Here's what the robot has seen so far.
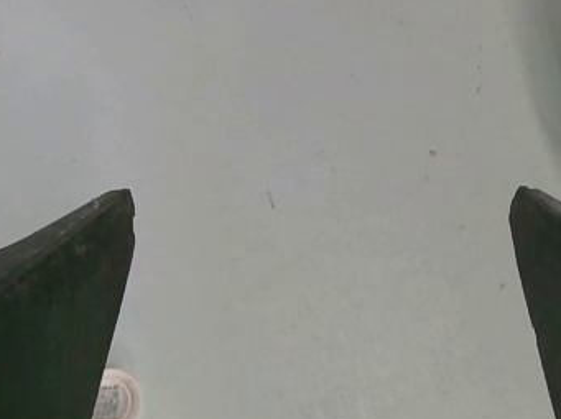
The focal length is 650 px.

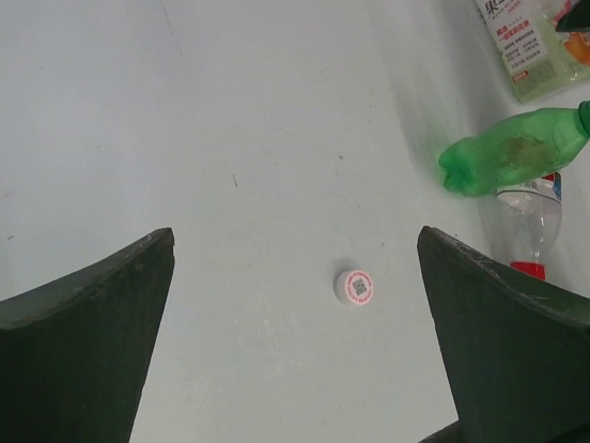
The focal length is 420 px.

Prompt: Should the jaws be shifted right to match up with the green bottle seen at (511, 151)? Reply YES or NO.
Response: YES

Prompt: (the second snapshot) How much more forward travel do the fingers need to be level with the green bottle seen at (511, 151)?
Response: 16.9 cm from the fingertips.

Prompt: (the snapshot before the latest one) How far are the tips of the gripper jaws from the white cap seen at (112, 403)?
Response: 19.8 cm from the fingertips.

